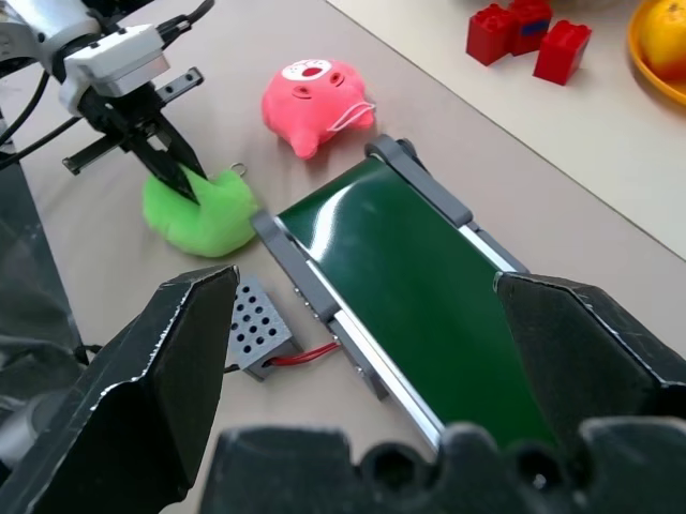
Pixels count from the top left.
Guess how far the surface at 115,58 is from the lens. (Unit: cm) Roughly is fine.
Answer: roughly 25 cm
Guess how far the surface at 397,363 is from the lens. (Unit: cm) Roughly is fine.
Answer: roughly 22 cm
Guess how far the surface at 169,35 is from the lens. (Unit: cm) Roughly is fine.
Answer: roughly 30 cm
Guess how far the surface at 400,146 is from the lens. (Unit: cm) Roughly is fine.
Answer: roughly 29 cm
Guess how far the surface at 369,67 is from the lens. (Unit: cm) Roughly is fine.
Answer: roughly 43 cm
